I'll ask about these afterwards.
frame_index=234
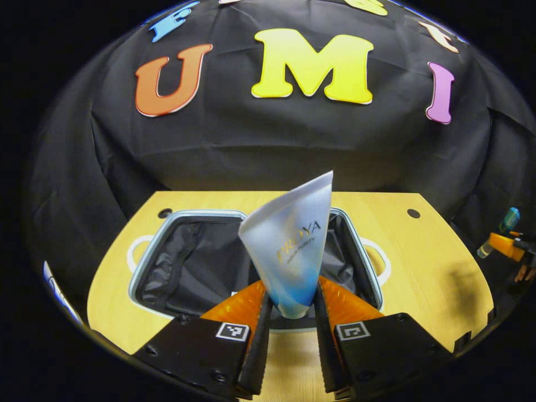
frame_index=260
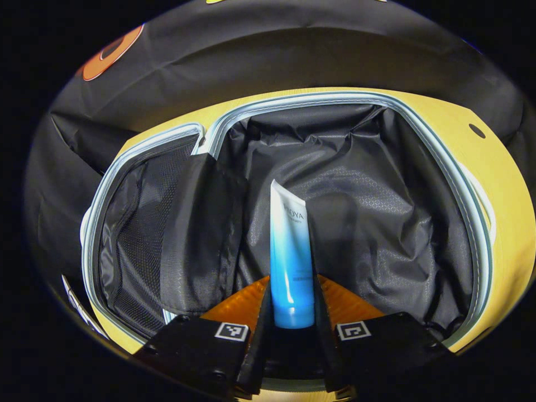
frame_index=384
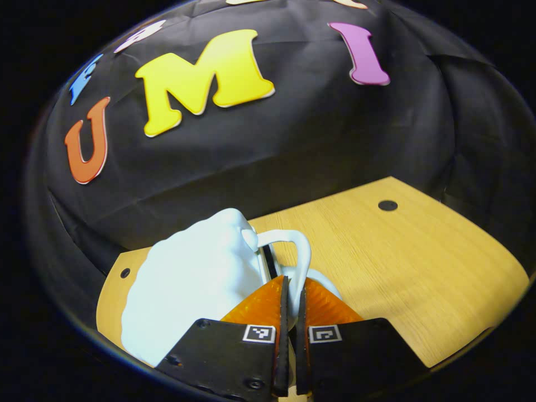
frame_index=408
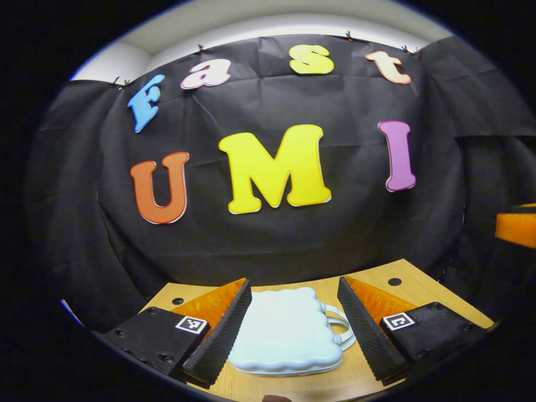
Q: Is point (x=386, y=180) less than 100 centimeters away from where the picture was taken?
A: Yep.
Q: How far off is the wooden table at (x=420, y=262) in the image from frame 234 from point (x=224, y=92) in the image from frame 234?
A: 73.8 centimeters.
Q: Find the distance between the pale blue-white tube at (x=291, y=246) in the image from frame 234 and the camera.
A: 8.1 centimeters.
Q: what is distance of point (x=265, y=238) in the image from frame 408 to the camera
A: 58.9 centimeters.
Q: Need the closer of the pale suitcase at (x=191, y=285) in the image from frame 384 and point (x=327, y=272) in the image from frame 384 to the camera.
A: The pale suitcase at (x=191, y=285) in the image from frame 384.
